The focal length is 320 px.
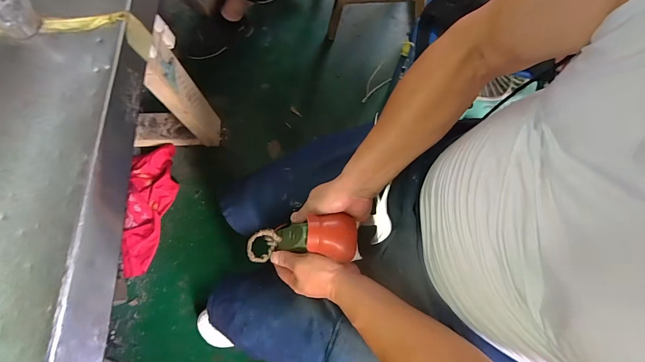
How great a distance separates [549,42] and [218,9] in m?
1.232

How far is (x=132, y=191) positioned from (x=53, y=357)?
0.823m

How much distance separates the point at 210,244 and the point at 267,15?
0.893m

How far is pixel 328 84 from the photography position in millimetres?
1187

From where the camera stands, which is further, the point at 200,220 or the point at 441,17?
the point at 200,220

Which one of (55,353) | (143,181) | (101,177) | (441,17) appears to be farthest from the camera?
(143,181)

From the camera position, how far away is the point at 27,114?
0.382 m

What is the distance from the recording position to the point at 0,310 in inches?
12.60

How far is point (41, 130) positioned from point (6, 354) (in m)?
0.237

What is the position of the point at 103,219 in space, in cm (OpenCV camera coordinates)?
(-24.6, 4.3, 36.0)

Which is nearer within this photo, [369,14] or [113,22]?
[113,22]

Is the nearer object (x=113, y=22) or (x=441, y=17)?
(x=113, y=22)

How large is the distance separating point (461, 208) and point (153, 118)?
102.8 cm

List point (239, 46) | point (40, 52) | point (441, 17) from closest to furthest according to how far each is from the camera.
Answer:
point (40, 52) → point (441, 17) → point (239, 46)

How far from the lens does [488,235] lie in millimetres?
302

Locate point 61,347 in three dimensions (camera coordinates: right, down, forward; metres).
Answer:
(-0.251, 0.160, 0.307)

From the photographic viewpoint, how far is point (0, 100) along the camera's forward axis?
395 millimetres

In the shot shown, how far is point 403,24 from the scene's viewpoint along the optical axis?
1254 mm

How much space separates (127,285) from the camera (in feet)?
3.261

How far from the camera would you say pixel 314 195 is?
460mm

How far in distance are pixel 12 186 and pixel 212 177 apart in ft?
2.411

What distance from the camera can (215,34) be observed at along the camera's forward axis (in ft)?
3.975

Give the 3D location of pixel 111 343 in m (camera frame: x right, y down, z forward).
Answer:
(-0.626, 0.482, 0.949)
